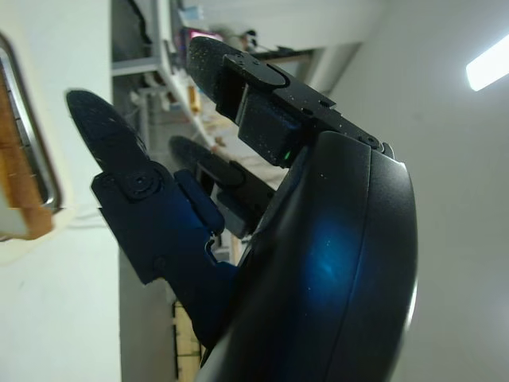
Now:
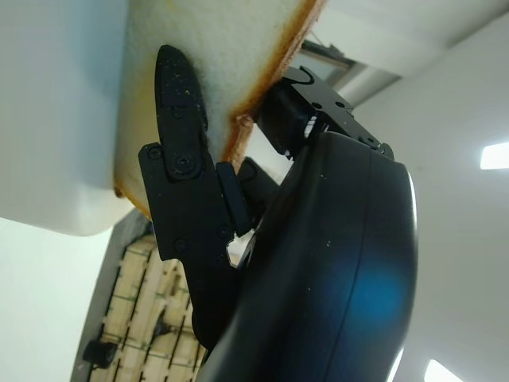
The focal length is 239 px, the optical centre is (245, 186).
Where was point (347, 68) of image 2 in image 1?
[309, 58]
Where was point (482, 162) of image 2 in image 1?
[472, 85]
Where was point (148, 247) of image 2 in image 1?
hidden
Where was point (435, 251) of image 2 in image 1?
[469, 189]
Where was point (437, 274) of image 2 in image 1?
[481, 211]
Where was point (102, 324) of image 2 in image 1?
out of view
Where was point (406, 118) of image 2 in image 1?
[382, 77]
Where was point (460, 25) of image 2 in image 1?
out of view
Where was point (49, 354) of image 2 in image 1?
out of view
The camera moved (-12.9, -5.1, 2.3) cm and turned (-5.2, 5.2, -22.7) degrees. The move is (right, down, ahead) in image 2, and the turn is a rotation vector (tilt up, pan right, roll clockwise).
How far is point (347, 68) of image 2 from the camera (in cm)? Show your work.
Match in image 1: (309, 58)
Lens distortion: small
Corrected for the turn = (309, 58) rotated by (5.2, -5.2, 22.7) degrees = (338, 65)
Parallax in x = 338 - 347 = -9 px, too small to triangulate
Depth by eye ≈ 344.8 cm
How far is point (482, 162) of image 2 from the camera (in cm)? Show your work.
Match in image 1: (472, 85)
Lens distortion: too large to triangulate
Depth by eye ≈ 191.2 cm
